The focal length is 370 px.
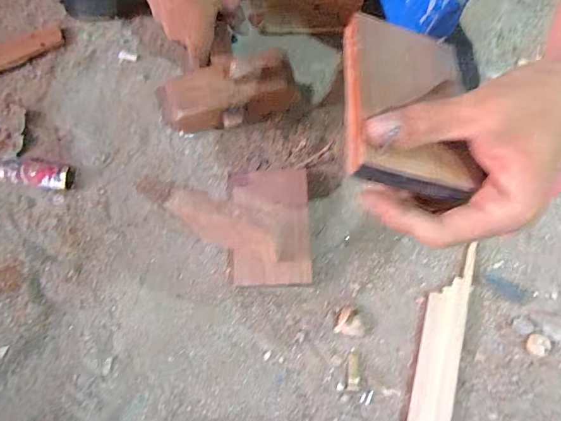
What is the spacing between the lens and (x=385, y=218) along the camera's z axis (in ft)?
0.669

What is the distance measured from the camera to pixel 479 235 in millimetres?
194

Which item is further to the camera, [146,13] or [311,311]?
[146,13]

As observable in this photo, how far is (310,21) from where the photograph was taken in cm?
44.0

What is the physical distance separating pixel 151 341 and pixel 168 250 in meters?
0.092

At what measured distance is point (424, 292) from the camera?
0.372m

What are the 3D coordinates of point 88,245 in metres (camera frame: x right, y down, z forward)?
(-0.204, 0.037, 0.401)

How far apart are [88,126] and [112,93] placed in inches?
1.93

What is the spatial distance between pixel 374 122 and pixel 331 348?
0.811 ft

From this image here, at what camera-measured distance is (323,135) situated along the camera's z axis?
42.7 centimetres

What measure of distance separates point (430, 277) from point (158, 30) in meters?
0.430

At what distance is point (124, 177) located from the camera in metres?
0.418

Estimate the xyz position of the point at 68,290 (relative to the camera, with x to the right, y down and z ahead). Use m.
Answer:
(-0.220, 0.083, 0.393)

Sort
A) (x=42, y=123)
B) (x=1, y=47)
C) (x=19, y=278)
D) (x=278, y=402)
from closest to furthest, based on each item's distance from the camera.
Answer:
(x=278, y=402)
(x=19, y=278)
(x=42, y=123)
(x=1, y=47)

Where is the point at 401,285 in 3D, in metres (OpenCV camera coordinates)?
(0.124, 0.076, 0.378)

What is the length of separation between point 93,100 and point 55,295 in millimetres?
225

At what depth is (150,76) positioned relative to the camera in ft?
1.485

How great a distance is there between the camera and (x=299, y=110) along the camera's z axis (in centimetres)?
43.4

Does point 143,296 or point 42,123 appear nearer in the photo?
point 143,296

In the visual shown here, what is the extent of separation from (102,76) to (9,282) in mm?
255

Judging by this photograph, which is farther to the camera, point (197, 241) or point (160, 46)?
point (160, 46)

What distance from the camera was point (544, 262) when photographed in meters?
0.375

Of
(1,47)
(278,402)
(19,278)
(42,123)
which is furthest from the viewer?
(1,47)
